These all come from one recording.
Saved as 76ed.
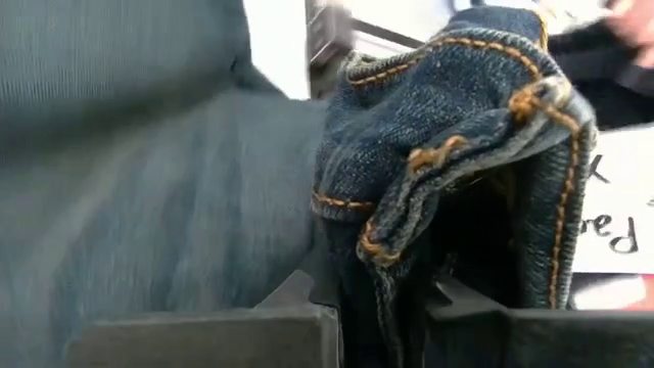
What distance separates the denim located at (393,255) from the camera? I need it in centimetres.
7.1
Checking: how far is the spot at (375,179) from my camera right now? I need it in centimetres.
7.2
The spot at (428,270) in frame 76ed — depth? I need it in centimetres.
7.5
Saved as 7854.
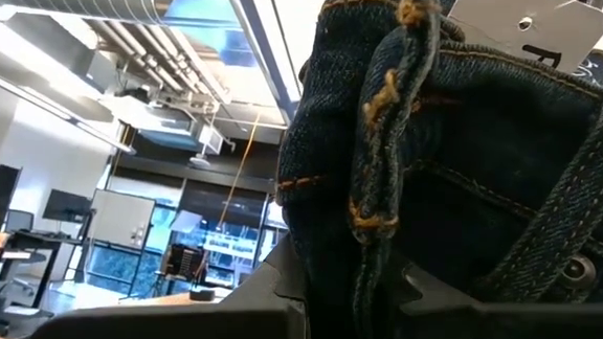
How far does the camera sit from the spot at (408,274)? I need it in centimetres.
6.8
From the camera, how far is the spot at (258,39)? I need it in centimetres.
154.9
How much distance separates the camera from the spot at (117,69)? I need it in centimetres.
290.4
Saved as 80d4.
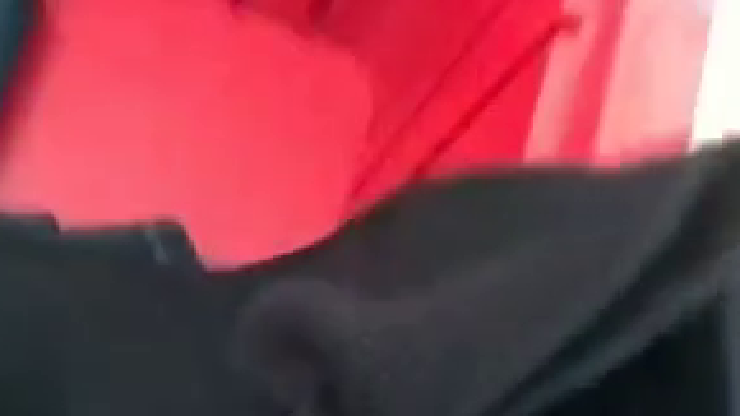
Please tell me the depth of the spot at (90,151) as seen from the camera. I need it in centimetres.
32.4
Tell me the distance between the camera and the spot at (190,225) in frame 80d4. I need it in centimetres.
32.6
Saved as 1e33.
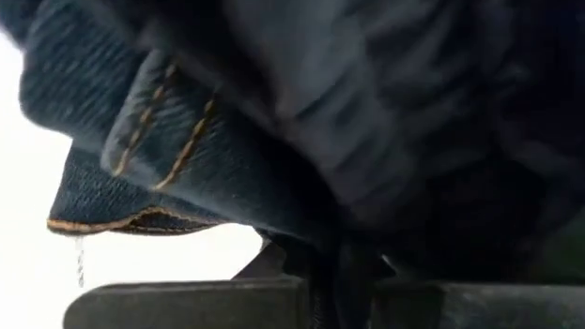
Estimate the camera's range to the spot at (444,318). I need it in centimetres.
3.6
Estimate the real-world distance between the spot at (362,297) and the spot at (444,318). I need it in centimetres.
2.9
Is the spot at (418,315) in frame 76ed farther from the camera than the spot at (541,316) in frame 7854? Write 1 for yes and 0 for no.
1
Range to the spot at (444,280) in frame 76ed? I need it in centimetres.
7.0
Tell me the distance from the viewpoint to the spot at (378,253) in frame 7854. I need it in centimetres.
7.2
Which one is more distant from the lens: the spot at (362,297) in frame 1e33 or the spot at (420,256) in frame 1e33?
spot at (420,256) in frame 1e33
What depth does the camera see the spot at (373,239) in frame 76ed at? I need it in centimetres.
7.1
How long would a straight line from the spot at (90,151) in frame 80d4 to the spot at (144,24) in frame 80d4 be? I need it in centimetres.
6.1
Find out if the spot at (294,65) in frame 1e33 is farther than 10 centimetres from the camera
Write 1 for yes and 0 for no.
0
